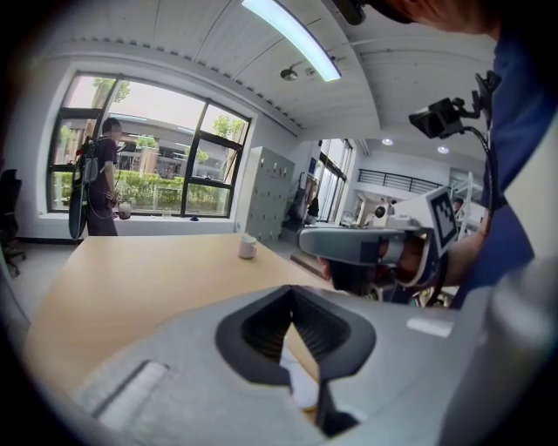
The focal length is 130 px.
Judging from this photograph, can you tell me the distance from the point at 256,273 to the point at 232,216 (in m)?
2.31

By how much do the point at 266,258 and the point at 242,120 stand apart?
2.81m

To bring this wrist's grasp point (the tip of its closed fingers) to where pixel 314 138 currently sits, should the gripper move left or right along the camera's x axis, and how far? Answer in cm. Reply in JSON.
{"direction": "right", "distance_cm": 66.8}

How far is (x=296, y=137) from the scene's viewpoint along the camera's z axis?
2956mm

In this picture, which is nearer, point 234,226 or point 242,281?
point 242,281

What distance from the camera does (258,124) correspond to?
86.61 inches

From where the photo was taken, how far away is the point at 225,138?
2107mm

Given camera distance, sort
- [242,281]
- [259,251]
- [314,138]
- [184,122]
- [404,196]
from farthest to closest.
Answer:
[404,196] → [314,138] → [184,122] → [259,251] → [242,281]

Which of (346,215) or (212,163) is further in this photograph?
(346,215)

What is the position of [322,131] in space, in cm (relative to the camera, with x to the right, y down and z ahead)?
(82.6, -196.6, 249.9)

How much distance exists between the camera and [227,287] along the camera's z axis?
1.322 ft

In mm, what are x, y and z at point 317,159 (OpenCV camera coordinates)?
(1031, -1880, 3790)

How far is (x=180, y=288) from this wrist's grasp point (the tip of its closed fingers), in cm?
43.2

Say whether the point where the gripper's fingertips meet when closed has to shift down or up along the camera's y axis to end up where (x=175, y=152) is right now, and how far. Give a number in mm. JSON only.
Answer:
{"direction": "up", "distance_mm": 1189}

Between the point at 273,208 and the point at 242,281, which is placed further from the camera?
the point at 273,208

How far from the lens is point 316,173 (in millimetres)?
4301

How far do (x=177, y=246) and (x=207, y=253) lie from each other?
16.7 centimetres

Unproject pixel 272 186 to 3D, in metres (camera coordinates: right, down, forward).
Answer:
(-0.224, -0.624, 2.385)

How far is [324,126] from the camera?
7.977 feet

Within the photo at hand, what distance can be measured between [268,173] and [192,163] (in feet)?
4.42

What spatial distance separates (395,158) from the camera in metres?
4.47

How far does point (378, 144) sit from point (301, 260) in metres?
6.55

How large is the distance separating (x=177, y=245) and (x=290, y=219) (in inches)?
117.90

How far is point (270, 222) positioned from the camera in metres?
2.63

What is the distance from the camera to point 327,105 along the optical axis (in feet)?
5.93

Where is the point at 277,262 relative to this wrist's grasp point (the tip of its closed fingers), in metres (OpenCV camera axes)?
(-0.043, 0.167, 0.548)

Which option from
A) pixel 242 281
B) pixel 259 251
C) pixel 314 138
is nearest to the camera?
pixel 242 281
